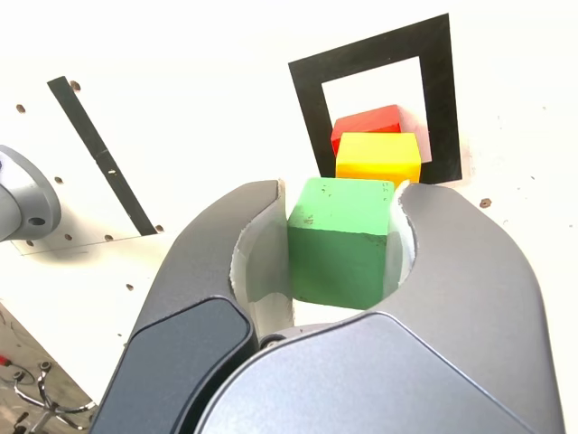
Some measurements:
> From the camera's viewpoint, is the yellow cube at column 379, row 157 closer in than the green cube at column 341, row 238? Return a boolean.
false
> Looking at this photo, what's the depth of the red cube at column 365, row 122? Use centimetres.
22.1 centimetres
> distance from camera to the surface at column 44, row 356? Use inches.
83.0 inches
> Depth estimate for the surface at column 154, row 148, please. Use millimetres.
287 millimetres
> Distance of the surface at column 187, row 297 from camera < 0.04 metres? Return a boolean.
false
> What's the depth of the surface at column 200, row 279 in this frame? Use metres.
0.079 metres
